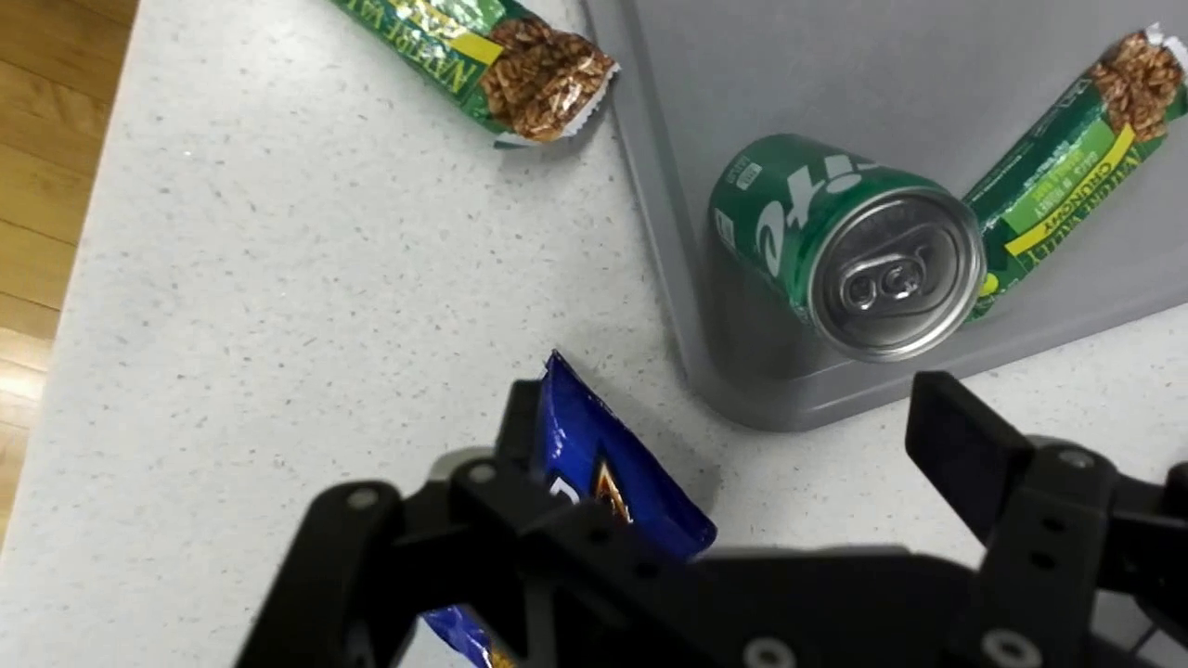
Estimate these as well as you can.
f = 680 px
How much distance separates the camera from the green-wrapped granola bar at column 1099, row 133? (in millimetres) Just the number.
275
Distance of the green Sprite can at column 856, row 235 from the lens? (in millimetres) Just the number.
191
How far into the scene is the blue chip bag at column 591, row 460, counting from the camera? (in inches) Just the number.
11.3
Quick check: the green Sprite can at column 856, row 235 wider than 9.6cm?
No
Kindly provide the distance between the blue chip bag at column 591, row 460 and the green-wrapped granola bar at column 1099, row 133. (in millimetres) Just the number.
247
